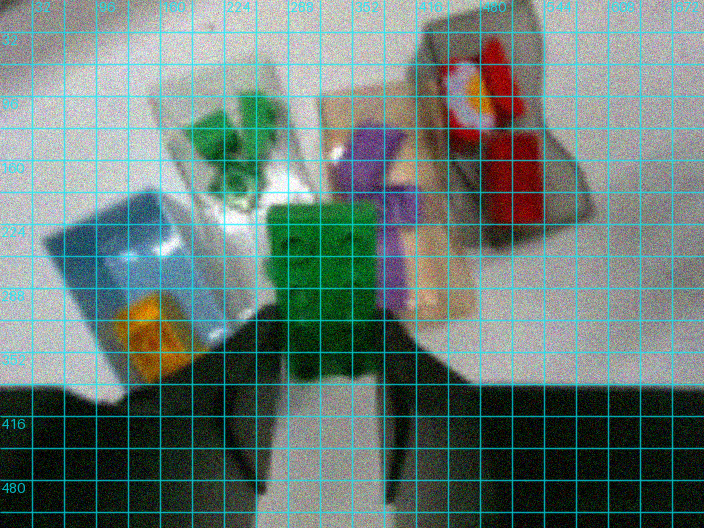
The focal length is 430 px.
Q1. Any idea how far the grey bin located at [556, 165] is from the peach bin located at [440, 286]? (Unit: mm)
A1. Just about 125 millimetres.

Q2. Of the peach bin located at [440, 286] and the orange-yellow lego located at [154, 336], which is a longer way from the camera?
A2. Looks like the peach bin.

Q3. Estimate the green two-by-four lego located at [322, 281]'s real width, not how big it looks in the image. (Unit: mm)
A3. 31 millimetres wide.

